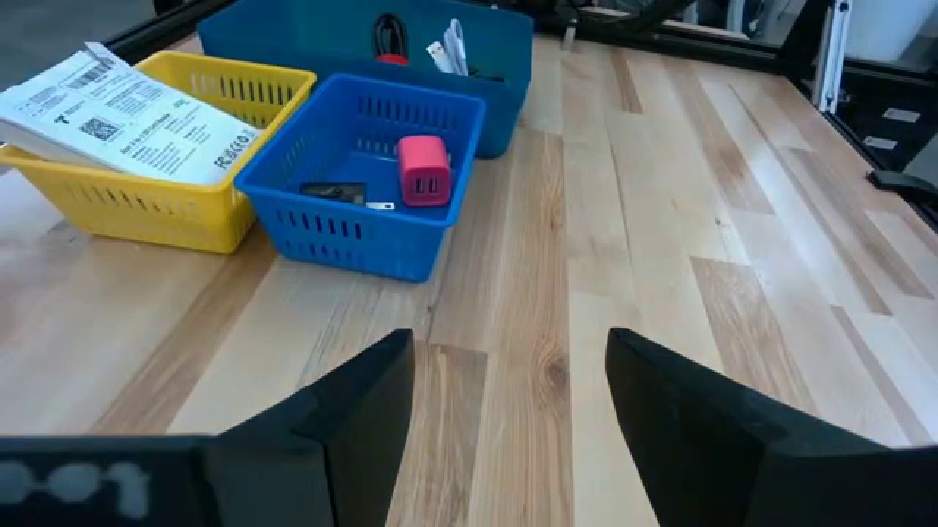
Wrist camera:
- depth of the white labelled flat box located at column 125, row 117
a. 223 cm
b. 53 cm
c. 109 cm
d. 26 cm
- d
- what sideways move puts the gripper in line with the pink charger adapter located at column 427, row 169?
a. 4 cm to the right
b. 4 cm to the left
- b
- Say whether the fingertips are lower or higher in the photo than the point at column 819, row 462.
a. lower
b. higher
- b
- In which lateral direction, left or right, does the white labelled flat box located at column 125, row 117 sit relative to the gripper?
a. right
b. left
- b
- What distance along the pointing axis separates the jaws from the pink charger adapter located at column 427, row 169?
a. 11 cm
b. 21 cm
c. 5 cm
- b
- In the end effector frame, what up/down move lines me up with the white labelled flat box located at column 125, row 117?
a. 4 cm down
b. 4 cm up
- b
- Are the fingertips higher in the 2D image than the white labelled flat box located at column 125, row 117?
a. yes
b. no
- b
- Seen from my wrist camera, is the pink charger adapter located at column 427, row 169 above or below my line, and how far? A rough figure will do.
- 1 cm up
